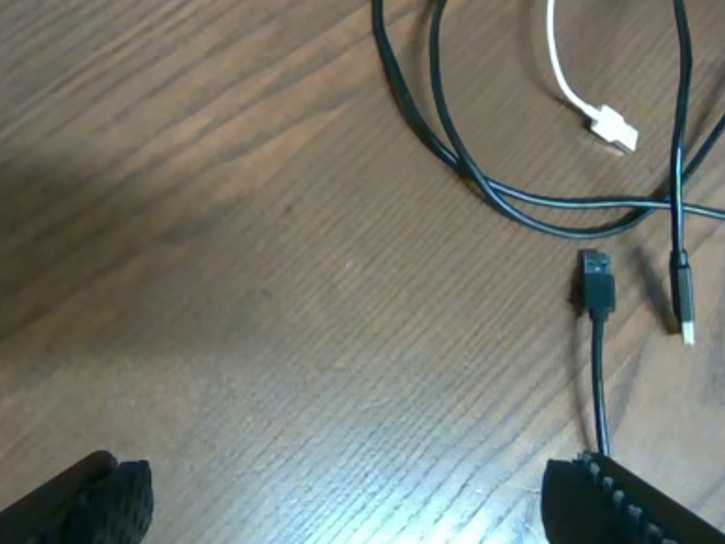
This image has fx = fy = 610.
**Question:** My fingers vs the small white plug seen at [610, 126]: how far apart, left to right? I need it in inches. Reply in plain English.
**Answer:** Best guess: 5 in to the right.

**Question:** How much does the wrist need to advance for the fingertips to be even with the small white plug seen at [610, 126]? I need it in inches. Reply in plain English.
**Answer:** Approx. 10 in.

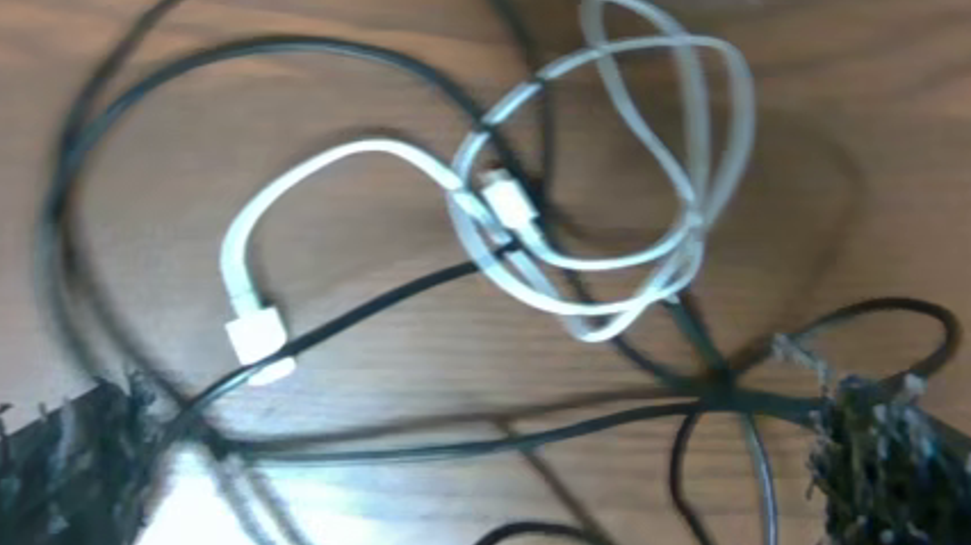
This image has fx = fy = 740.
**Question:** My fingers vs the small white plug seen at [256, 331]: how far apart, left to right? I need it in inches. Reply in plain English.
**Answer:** Best guess: 3 in to the left.

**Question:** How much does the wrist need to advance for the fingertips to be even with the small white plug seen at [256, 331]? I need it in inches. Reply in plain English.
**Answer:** Approx. 6 in.

